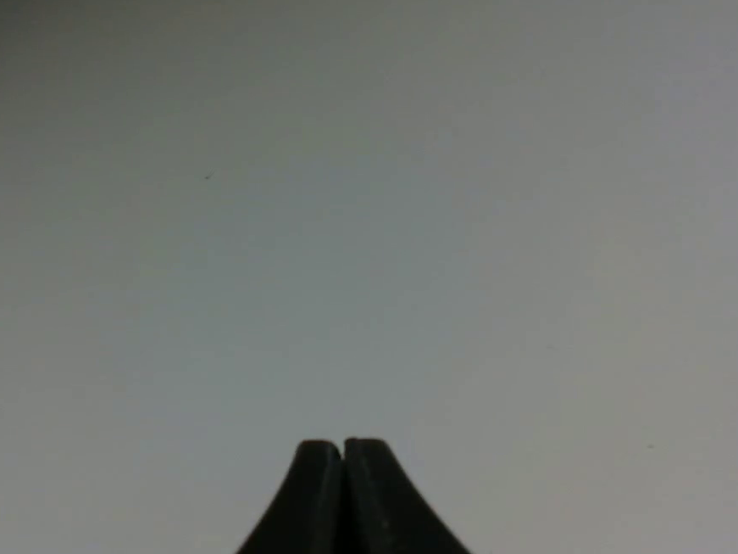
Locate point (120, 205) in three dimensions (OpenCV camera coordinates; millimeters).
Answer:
(-123, -35, 377)

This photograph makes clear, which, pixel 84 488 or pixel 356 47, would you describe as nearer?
pixel 84 488

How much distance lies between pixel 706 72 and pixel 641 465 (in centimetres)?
18.5

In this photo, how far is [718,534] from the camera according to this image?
1.025 ft

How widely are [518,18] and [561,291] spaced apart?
14.3 centimetres

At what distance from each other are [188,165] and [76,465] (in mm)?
153

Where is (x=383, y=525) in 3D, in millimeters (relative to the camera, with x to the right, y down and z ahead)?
(2, 28, 87)

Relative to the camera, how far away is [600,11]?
38.9cm

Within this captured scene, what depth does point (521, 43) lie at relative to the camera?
387 mm

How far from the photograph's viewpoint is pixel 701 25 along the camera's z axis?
1.251ft

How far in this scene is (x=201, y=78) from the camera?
40.2 cm

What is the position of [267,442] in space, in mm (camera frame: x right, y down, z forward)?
(-45, 73, 334)

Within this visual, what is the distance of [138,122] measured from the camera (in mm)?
395

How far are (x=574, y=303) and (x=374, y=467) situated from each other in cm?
25.5

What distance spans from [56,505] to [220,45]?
0.803 ft

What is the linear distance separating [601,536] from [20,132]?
344 millimetres

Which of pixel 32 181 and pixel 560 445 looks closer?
pixel 560 445

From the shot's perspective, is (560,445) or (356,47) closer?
(560,445)

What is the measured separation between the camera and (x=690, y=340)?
1.102 feet

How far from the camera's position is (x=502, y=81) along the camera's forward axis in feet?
1.245

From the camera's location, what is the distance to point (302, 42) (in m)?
0.403
